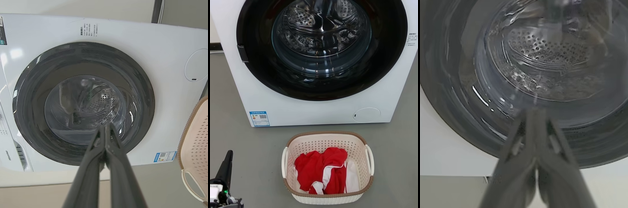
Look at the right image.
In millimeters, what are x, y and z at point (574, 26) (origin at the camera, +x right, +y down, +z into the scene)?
(93, -144, 539)

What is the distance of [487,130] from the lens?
25.21 inches

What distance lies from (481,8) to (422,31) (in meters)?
0.109

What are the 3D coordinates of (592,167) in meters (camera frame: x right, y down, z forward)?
(0.155, 0.144, 0.662)

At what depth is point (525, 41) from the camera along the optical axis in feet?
1.849

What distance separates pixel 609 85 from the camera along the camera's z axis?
594 mm

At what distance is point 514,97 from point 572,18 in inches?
8.09

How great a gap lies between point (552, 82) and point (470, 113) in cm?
18.1

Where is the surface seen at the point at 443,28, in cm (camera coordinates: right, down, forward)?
(-14.0, -13.0, 51.0)

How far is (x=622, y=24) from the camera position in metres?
0.516

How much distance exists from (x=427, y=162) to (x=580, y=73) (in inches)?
17.28

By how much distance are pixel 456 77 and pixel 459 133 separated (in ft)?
0.450

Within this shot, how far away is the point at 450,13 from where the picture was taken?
1.624ft

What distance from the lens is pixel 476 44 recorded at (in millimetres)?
541

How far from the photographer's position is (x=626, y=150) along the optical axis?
0.607 m

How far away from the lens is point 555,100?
642 mm

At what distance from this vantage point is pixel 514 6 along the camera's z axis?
514 millimetres
